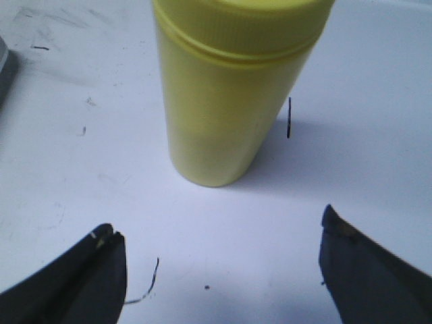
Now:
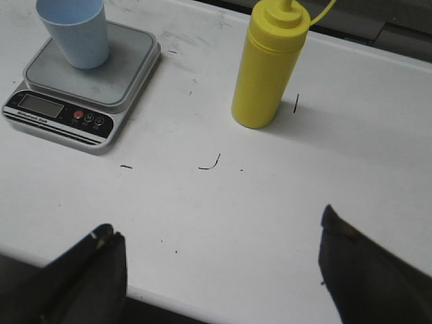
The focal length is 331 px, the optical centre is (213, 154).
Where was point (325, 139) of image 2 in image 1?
[350, 181]
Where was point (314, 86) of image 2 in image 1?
[310, 78]
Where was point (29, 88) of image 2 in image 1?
out of view
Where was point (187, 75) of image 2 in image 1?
[74, 92]
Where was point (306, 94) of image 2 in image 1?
[300, 96]
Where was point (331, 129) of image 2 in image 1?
[355, 159]
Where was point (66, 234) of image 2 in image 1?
out of view
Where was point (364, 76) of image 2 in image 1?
[388, 45]
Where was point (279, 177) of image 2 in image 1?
[283, 286]
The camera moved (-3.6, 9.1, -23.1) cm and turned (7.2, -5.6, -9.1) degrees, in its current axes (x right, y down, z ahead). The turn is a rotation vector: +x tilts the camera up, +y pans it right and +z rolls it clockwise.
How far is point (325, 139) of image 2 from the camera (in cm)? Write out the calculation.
In image 1: (350, 181)
Lens distortion: small
With the camera's turn undone = (350, 181) rotated by (-7.2, 5.6, 9.1) degrees = (383, 251)
Disparity in y = 251 − 139 = 112 px
Pixels from centre = 251 − 154 = 97 px
Depth = (focal length × move down − pixels from centre × move ahead) / disparity = (331 × 9.1 − 97 × (-23.1)) / 112 = (3012.1 − (-2240.7)) / 112 = 5252.8 / 112 = 46.9 cm
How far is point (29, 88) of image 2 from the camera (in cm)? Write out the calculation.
In image 1: out of view, so can't triangulate
Estimated depth ≈ 44.7 cm
